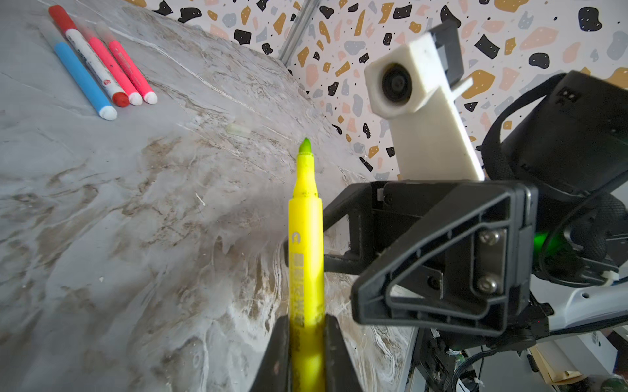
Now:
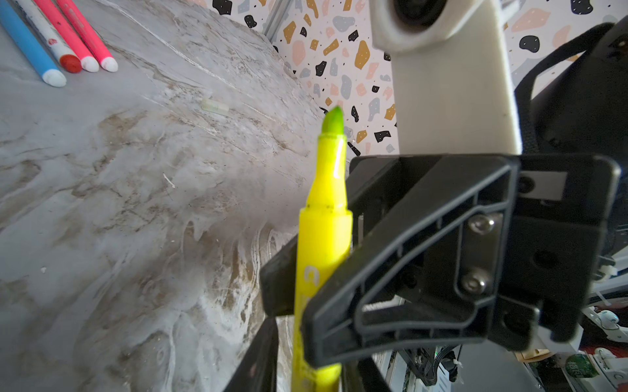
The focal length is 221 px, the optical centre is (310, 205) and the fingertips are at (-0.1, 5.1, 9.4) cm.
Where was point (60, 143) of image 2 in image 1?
[112, 168]
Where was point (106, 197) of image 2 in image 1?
[149, 215]
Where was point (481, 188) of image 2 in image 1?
[485, 209]
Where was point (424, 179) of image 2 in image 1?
[442, 201]
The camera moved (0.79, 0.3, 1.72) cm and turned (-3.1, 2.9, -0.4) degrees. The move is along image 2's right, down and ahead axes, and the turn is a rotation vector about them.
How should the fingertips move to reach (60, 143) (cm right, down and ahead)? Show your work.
Match in image 1: (112, 168)
Lens distortion: small
Without the rotation = (112, 168) rotated by (3.1, -2.9, 0.4) degrees = (89, 152)
Shift in x = 89 - 60 = 29 px
Pixels from centre = 89 - 310 = -221 px
Depth = (focal length * move right - pixels from centre * move ahead) / shift = (221 * 0.79 - (-221) * 1.72) / 29 = (174.59 - (-380.12)) / 29 = 554.71 / 29 = 19.1 cm
Right of the camera ~ -21.6 cm
Down from the camera ~ -5.1 cm
From the fingertips = (right, down, depth) - fingertips = (-21.6, -5.1, 19.1) - (-0.1, 5.1, 9.4) = (-21.5, -10.2, 9.7) cm
Between the fingers? no
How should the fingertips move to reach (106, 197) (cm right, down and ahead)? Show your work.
Match in image 1: (149, 215)
Lens distortion: small
Without the rotation = (149, 215) rotated by (3.1, -2.9, 0.4) degrees = (131, 202)
Shift in x = 131 - 106 = 25 px
Pixels from centre = 131 - 310 = -179 px
Depth = (focal length * move right - pixels from centre * move ahead) / shift = (221 * 0.79 - (-179) * 1.72) / 25 = (174.59 - (-307.88)) / 25 = 482.47 / 25 = 19.3 cm
Right of the camera = (x - centre x) * depth / focal length = (106 - 310) * 19.3 / 221 = -17.8 cm
Down from the camera = (y - centre y) * depth / focal length = (197 - 205) * 19.3 / 221 = -0.7 cm
From the fingertips = (right, down, depth) - fingertips = (-17.8, -0.7, 19.3) - (-0.1, 5.1, 9.4) = (-17.7, -5.8, 9.9) cm
Between the fingers? no
